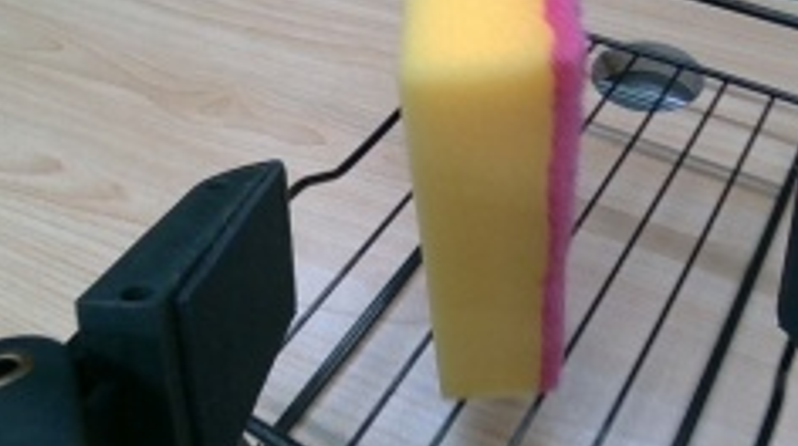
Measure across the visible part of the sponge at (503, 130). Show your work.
Actual size ≈ 2.9 cm
Opposite edges: (407, 130), (579, 130)
Size in the image = 579 - 407 = 172 px
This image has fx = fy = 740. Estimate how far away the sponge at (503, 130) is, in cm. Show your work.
Depth = focal length * actual size / size in the image = 740 * 2.9 / 172 = 12.5 cm
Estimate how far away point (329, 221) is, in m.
0.282
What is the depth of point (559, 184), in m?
0.132
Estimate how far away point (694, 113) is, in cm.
31.3
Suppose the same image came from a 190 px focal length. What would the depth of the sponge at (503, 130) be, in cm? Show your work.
Depth = focal length * actual size / size in the image = 190 * 2.9 / 172 = 3.2 cm
